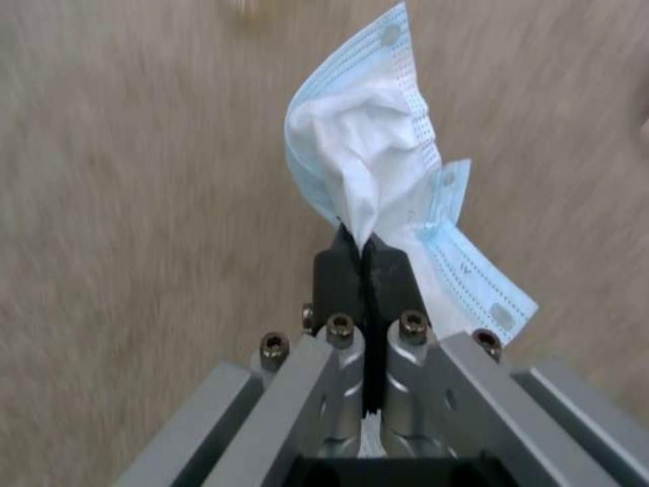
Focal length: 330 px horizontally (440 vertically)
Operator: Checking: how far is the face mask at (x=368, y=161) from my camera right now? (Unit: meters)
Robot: About 0.139 m.
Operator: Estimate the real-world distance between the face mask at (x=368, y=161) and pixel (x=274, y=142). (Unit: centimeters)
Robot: About 7.5 cm.
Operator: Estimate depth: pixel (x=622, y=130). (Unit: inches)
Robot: About 8.2 in.
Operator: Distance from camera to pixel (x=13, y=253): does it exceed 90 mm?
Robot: Yes.
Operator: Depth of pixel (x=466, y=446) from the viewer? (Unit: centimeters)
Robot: About 7.3 cm.
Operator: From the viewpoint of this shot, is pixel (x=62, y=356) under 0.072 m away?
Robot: No.
